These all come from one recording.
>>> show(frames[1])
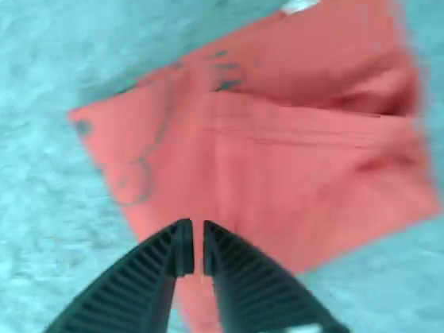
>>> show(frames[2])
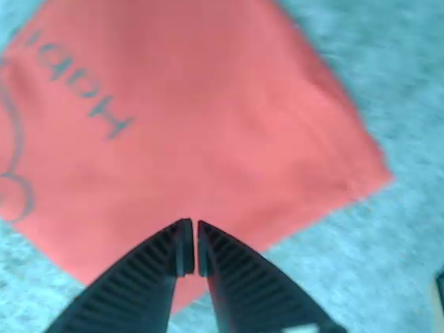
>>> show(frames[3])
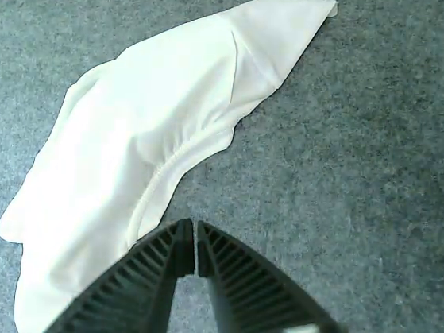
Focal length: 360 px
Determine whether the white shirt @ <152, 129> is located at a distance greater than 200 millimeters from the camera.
yes
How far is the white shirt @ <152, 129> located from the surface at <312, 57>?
about 153 millimeters
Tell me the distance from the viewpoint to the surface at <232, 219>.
about 308 millimeters
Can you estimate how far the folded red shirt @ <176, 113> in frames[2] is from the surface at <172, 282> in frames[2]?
about 99 millimeters
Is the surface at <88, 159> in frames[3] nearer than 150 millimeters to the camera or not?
no
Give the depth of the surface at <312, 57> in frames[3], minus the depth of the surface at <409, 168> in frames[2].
118 millimeters
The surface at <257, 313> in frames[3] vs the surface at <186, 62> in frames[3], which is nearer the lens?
the surface at <257, 313> in frames[3]
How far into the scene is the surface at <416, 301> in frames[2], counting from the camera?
about 223 millimeters
